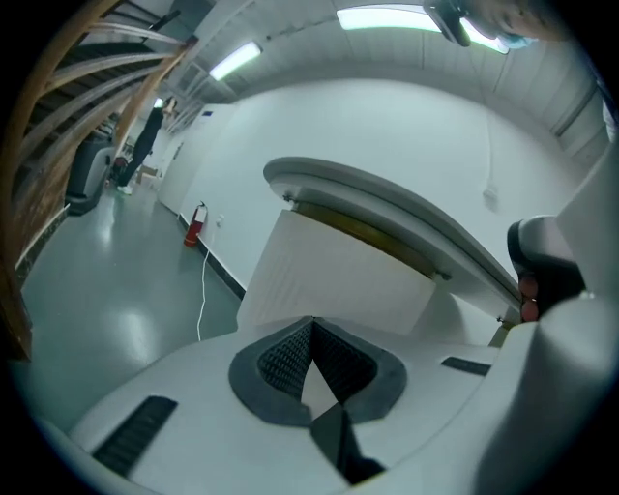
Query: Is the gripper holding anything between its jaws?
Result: Nothing that can be clearly seen.
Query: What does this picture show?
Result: A fisheye view from a gripper in a white-walled room with a grey floor, facing a pale board-like surface, with a red fire extinguisher by the wall and a person in dark clothes in the background.
Query: Which one's nearer, the surface at (282,123) or the point at pixel (406,209)? Answer in a sentence.
Result: It's the point at pixel (406,209).
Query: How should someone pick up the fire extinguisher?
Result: Upright, by its top handle, leaving the pin in.
